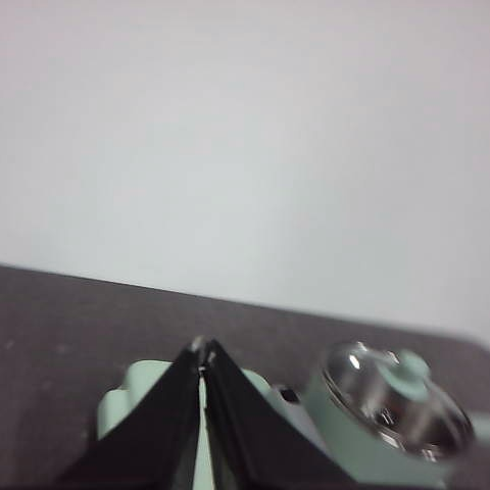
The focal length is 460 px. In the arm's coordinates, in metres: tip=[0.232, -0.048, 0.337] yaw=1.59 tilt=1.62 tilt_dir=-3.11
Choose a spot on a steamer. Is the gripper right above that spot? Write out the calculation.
Steamer: at (384, 430)
Spot straight below the gripper: below the image
Offset right in the image ≈ 0.211 m
Offset up in the image ≈ 0.234 m
Image right, in the arm's axes = (cos(yaw), sin(yaw)) = (cos(1.59), sin(1.59)) = (-0.019, 1.000)
Image up, in the arm's axes = (-sin(yaw), cos(yaw)) = (-1.000, -0.019)
Move = offset right * image right + offset up * image up = 0.211 * (-0.019, 1.000) + 0.234 * (-1.000, -0.019) = (-0.238, 0.207) m
New position = tip + move = (0.232, -0.048) + (-0.238, 0.207) = (-0.006, 0.159) m
Distance to move = sqrt((-0.238)^2 + 0.207^2) = 0.315 m
Lined up (within 0.02 m)? 0.315 >= 0.02, so no
